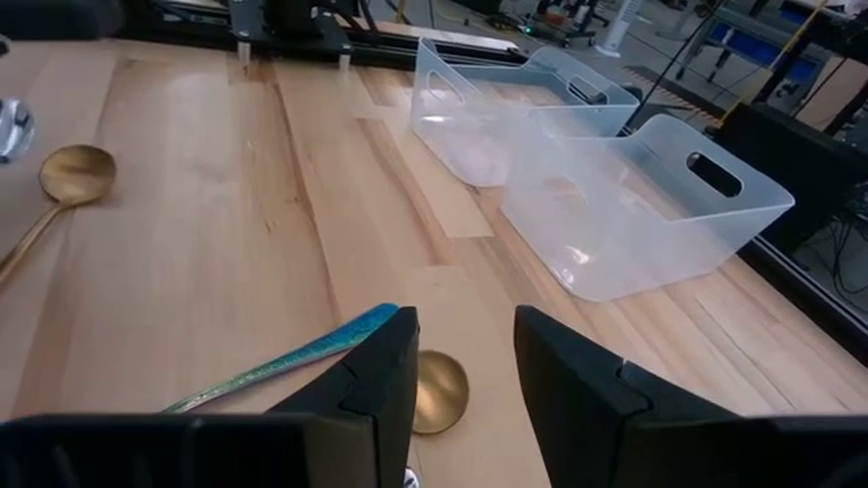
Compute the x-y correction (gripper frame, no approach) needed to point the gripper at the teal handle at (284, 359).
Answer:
8.4 centimetres to the left; 7.4 centimetres down
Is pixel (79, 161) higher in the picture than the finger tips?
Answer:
yes
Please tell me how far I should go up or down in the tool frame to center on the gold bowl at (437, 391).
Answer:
8.7 centimetres down
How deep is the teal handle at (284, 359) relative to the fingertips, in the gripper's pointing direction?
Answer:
8.9 centimetres
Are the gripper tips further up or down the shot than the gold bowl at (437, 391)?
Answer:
up
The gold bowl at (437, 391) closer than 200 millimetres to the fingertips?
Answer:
yes
